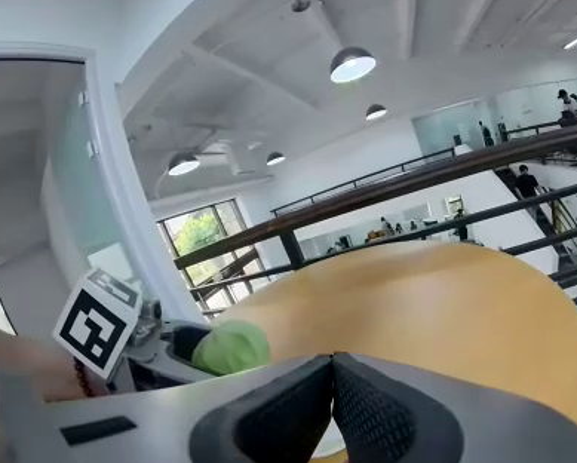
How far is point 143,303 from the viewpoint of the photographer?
23.8 cm

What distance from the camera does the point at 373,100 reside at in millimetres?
5529

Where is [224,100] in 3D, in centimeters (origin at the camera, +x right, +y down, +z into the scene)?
(-145.9, -280.4, 454.9)

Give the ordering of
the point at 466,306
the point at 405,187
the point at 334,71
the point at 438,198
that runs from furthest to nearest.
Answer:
the point at 438,198
the point at 334,71
the point at 405,187
the point at 466,306

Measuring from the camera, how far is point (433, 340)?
0.30 metres

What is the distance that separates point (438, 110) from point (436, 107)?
161mm

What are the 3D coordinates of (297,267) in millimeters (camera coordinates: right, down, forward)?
(40, 175, 1075)

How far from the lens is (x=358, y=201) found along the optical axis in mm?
876

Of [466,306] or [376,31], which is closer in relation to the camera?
[466,306]

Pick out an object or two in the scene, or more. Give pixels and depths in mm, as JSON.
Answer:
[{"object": "cabbage", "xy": [230, 346], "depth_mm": 226}]

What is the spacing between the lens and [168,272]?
4.346ft

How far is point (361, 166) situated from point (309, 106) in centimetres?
227.3

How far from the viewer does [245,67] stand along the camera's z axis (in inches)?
147.84

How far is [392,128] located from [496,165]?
20.244 ft

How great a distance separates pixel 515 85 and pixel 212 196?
9072 millimetres

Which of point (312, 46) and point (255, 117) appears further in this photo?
point (255, 117)

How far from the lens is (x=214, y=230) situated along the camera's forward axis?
6.73 metres

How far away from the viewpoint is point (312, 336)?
48.6 centimetres
